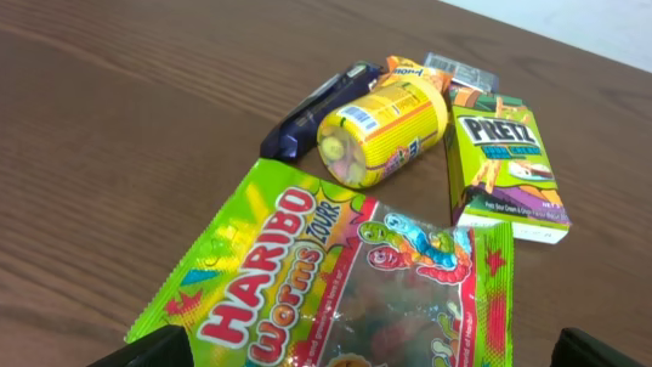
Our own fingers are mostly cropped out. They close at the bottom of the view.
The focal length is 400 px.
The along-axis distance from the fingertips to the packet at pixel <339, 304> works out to 4 inches.
